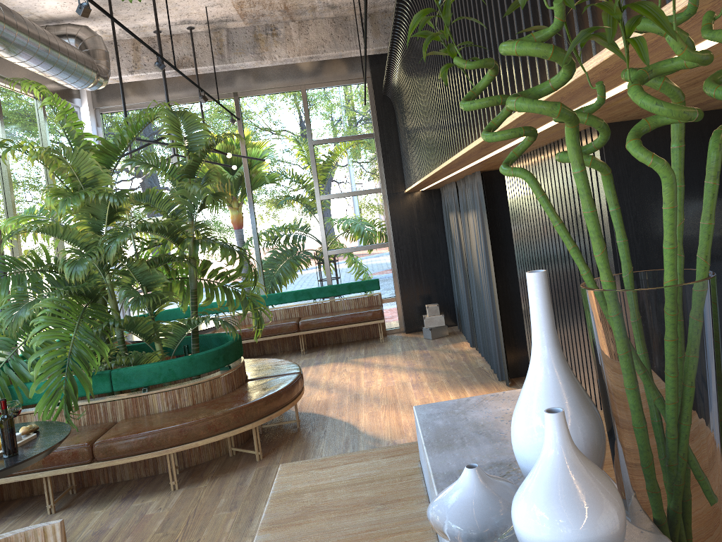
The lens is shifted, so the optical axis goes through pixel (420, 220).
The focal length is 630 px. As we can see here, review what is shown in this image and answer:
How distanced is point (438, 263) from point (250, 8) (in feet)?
13.9

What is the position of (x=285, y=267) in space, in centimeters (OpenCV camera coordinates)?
(-197, 68, 916)

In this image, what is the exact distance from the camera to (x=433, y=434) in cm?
147

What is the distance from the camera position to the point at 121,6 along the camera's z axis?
7.01m

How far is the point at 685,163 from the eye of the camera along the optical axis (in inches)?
121

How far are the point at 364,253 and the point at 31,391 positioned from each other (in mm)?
5348

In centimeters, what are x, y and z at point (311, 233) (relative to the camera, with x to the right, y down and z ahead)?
(-160, 18, 919)

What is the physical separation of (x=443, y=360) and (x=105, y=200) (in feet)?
12.9

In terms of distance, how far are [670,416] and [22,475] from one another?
473cm

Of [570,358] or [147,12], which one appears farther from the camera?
[147,12]

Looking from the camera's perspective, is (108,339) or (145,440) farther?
(108,339)

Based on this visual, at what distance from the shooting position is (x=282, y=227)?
30.0ft

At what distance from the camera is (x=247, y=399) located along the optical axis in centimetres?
483

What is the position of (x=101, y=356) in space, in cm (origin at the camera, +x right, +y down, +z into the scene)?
(-261, 111, 513)

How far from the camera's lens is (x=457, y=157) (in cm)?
393

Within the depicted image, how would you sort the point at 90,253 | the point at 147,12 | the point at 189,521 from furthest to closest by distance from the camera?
the point at 147,12, the point at 90,253, the point at 189,521

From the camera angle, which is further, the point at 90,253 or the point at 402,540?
the point at 90,253

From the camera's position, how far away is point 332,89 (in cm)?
921

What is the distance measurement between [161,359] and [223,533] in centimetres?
212

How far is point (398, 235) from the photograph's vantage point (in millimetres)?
9070

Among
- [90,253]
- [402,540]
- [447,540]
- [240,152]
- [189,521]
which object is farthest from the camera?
[240,152]

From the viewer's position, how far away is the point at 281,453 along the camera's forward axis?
192 inches

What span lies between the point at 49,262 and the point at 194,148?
1.55 metres
